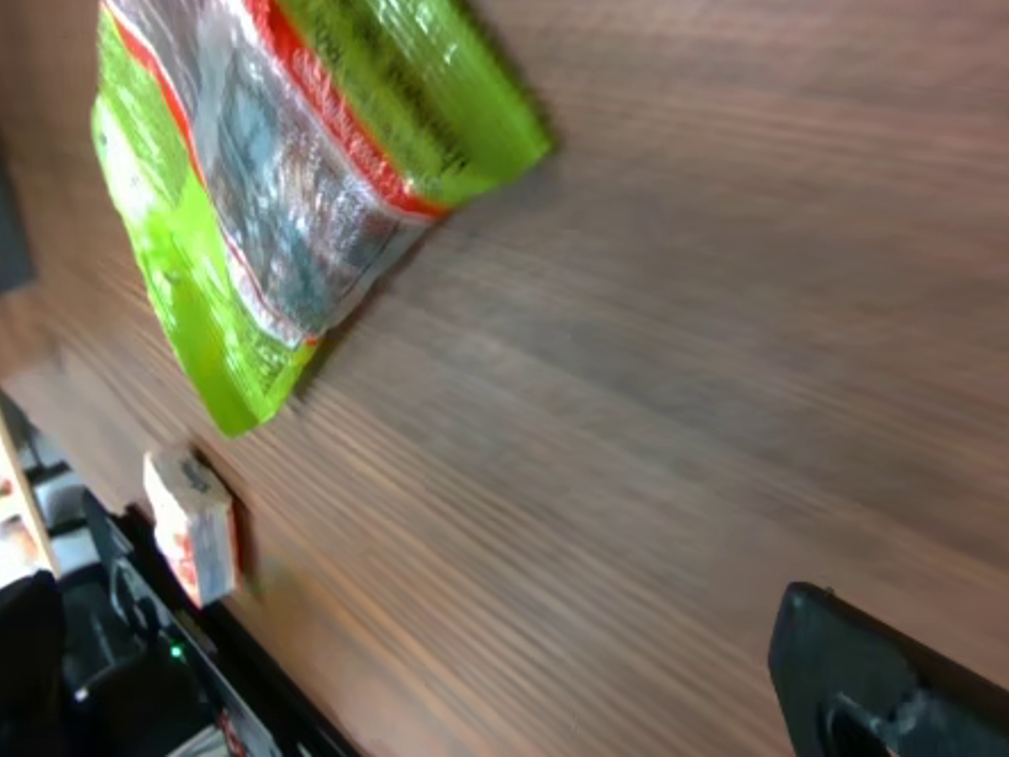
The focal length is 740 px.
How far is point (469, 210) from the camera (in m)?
0.17
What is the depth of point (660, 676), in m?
0.18
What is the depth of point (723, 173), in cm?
12.2
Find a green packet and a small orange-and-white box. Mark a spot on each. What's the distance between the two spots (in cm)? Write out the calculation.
Green packet: pixel (312, 112), depth ≈ 15.8 cm
Small orange-and-white box: pixel (189, 498), depth ≈ 35.6 cm
Gap across the image ≈ 15.2 cm
Depth gap = 35.6 - 15.8 = 19.8 cm
Straight-line distance = √(gap across the image² + depth gap²) = √(15.2² + 19.8²) = 25.0 cm
